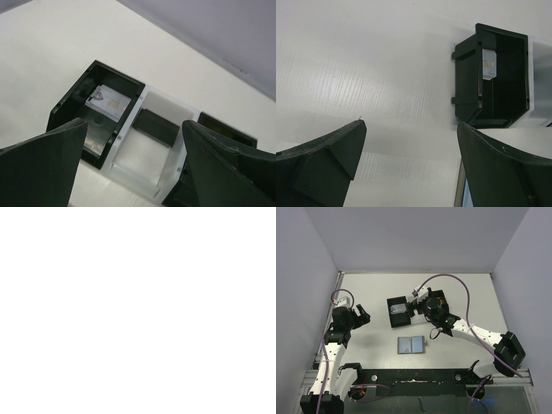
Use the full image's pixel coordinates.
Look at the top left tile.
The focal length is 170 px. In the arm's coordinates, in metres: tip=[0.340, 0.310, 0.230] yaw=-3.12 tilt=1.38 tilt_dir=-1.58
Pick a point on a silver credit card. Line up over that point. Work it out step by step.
Silver credit card: pixel (109, 102)
Where the gripper would land: (118, 163)
Offset right in the picture ≈ -0.030 m
Offset up in the picture ≈ 0.129 m
Picture right, in the arm's axes = (cos(yaw), sin(yaw)) = (cos(-3.12), sin(-3.12)) = (-1.000, -0.022)
Picture up, in the arm's axes = (-sin(yaw), cos(yaw)) = (0.022, -1.000)
Move = offset right × picture right + offset up × picture up = -0.030 × (-1.000, -0.022) + 0.129 × (0.022, -1.000) = (0.033, -0.128) m
New position = tip + move = (0.340, 0.310) + (0.033, -0.128) = (0.373, 0.182) m
Length of the move = √(0.033² + (-0.128)²) = 0.132 m
Lined up to begin with (within 0.02 m)? 0.132 ≥ 0.02, so no
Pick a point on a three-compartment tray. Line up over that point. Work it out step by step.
Three-compartment tray: pixel (129, 112)
Where the gripper would land: (118, 163)
Offset right in the picture ≈ 0.012 m
Offset up in the picture ≈ 0.078 m
Picture right, in the arm's axes = (cos(yaw), sin(yaw)) = (cos(-3.12), sin(-3.12)) = (-1.000, -0.022)
Picture up, in the arm's axes = (-sin(yaw), cos(yaw)) = (0.022, -1.000)
Move = offset right × picture right + offset up × picture up = 0.012 × (-1.000, -0.022) + 0.078 × (0.022, -1.000) = (-0.010, -0.078) m
New position = tip + move = (0.340, 0.310) + (-0.010, -0.078) = (0.330, 0.232) m
Length of the move = √((-0.010)² + (-0.078)²) = 0.079 m
Lined up to begin with (within 0.02 m)? 0.079 ≥ 0.02, so no
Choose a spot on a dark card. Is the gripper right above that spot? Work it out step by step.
Dark card: pixel (155, 126)
Where the gripper would land: (118, 163)
Offset right in the picture ≈ 0.077 m
Offset up in the picture ≈ 0.079 m
Picture right, in the arm's axes = (cos(yaw), sin(yaw)) = (cos(-3.12), sin(-3.12)) = (-1.000, -0.022)
Picture up, in the arm's axes = (-sin(yaw), cos(yaw)) = (0.022, -1.000)
Move = offset right × picture right + offset up × picture up = 0.077 × (-1.000, -0.022) + 0.079 × (0.022, -1.000) = (-0.075, -0.081) m
New position = tip + move = (0.340, 0.310) + (-0.075, -0.081) = (0.265, 0.229) m
Length of the move = √((-0.075)² + (-0.081)²) = 0.110 m
Lined up (within 0.02 m)? 0.110 ≥ 0.02, so no
